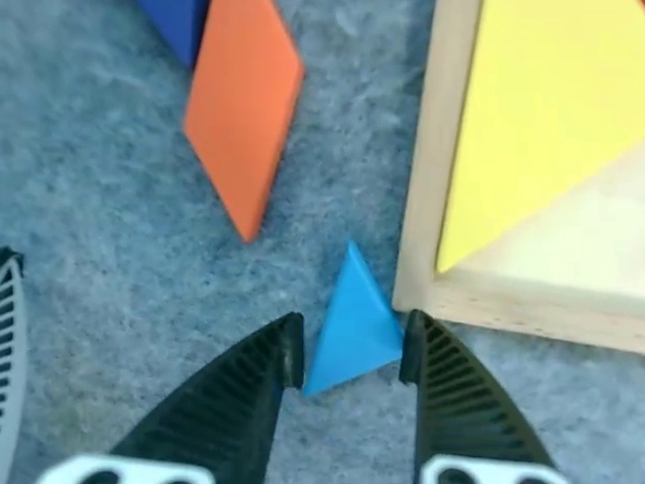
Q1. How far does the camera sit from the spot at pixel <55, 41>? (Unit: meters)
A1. 0.128 meters

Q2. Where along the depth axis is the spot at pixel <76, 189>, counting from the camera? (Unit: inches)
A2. 5.5 inches

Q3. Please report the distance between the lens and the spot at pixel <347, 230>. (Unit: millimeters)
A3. 127 millimeters

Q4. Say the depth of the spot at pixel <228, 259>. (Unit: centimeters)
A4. 13.5 centimeters

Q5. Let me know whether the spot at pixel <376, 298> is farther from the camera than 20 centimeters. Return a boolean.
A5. False

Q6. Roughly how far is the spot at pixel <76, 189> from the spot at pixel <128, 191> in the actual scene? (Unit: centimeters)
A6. 1.7 centimeters

